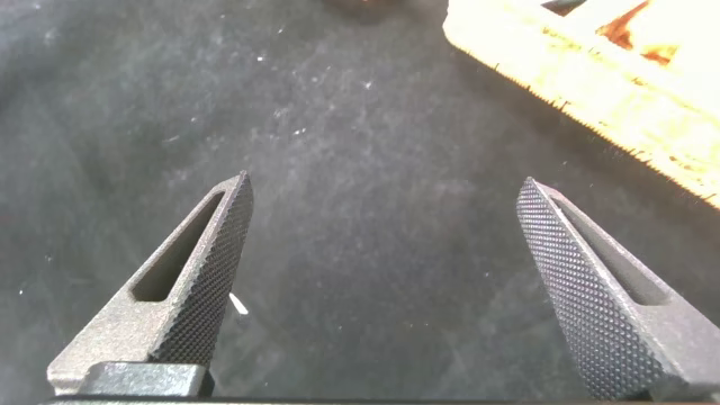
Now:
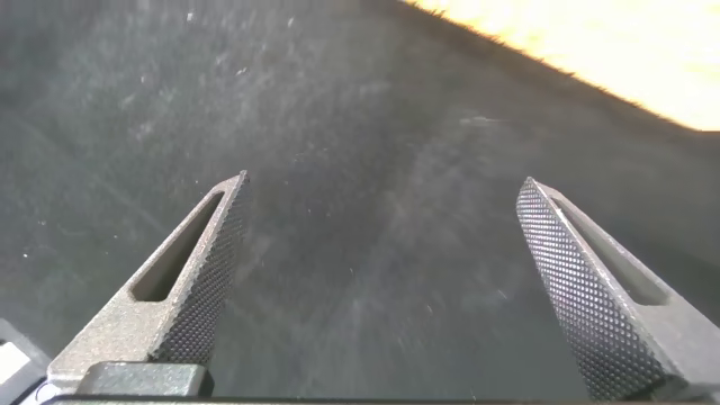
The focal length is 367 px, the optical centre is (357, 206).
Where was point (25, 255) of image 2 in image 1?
[21, 292]
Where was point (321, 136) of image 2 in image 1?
[375, 234]
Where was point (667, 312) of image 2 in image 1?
on the gripper
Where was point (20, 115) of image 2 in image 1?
[68, 134]
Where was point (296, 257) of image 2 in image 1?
[309, 390]
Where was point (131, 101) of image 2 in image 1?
[174, 142]
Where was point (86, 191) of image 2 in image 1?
[101, 234]
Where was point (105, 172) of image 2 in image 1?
[126, 217]
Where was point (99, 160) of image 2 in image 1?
[124, 201]
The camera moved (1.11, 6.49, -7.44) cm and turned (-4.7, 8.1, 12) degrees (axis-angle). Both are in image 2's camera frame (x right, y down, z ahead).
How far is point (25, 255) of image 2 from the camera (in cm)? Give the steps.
Match in image 1: (21, 292)
Lens distortion: small
Corrected for the turn = (21, 292) rotated by (4.7, -8.1, -12) degrees = (-51, 353)
Disparity in y = 353 - 255 = 98 px
Pixels from centre = 353 - 206 = 147 px
Depth = (focal length · move down - pixels from centre · move ahead) / disparity = (367 · 6.49 - 147 · (-7.44)) / 98 = (2381.83 - (-1093.68)) / 98 = 3475.51 / 98 = 35.5 cm
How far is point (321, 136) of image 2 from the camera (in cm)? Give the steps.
Match in image 1: (375, 234)
Lens distortion: small
Corrected for the turn = (375, 234) rotated by (4.7, -8.1, -12) degrees = (326, 205)
Disparity in y = 205 - 136 = 69 px
Pixels from centre = 205 - 206 = -1 px
Depth = (focal length · move down - pixels from centre · move ahead) / disparity = (367 · 6.49 - (-1) · (-7.44)) / 69 = (2381.83 - 7.44) / 69 = 2374.39 / 69 = 34.4 cm
